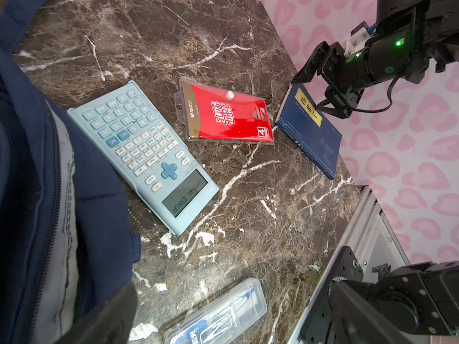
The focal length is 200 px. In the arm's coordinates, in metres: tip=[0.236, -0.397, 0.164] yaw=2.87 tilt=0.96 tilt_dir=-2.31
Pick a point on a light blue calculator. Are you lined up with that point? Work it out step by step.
Light blue calculator: at (121, 121)
Where the gripper would land if lowered straight down: (148, 274)
Gap right in the picture ≈ -0.051 m
Gap up in the picture ≈ 0.146 m
Picture right, in the arm's axes = (cos(yaw), sin(yaw)) = (cos(2.87), sin(2.87)) = (-0.963, 0.268)
Picture up, in the arm's axes = (-sin(yaw), cos(yaw)) = (-0.268, -0.963)
Move = gap right * picture right + gap up * picture up = -0.051 * (-0.963, 0.268) + 0.146 * (-0.268, -0.963) = (0.010, -0.154) m
New position = tip + move = (0.236, -0.397) + (0.010, -0.154) = (0.246, -0.551) m
Distance to move = sqrt(0.010^2 + (-0.154)^2) = 0.154 m
Lined up (within 0.02 m)? 0.154 >= 0.02, so no
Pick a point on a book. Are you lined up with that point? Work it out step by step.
Book: at (306, 125)
Where the gripper would land if lowered straight down: (148, 274)
Gap right in the picture ≈ 0.283 m
Gap up in the picture ≈ 0.261 m
Picture right, in the arm's axes = (cos(yaw), sin(yaw)) = (cos(2.87), sin(2.87)) = (-0.963, 0.268)
Picture up, in the arm's axes = (-sin(yaw), cos(yaw)) = (-0.268, -0.963)
Move = gap right * picture right + gap up * picture up = 0.283 * (-0.963, 0.268) + 0.261 * (-0.268, -0.963) = (-0.342, -0.175) m
New position = tip + move = (0.236, -0.397) + (-0.342, -0.175) = (-0.106, -0.572) m
Distance to move = sqrt((-0.342)^2 + (-0.175)^2) = 0.384 m
Lined up (within 0.02 m)? 0.384 >= 0.02, so no
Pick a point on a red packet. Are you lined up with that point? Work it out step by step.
Red packet: at (221, 115)
Where the gripper would land if lowered straight down: (148, 274)
Gap right in the picture ≈ 0.076 m
Gap up in the picture ≈ 0.207 m
Picture right, in the arm's axes = (cos(yaw), sin(yaw)) = (cos(2.87), sin(2.87)) = (-0.963, 0.268)
Picture up, in the arm's axes = (-sin(yaw), cos(yaw)) = (-0.268, -0.963)
Move = gap right * picture right + gap up * picture up = 0.076 * (-0.963, 0.268) + 0.207 * (-0.268, -0.963) = (-0.129, -0.179) m
New position = tip + move = (0.236, -0.397) + (-0.129, -0.179) = (0.107, -0.576) m
Distance to move = sqrt((-0.129)^2 + (-0.179)^2) = 0.221 m
Lined up (within 0.02 m)? 0.221 >= 0.02, so no
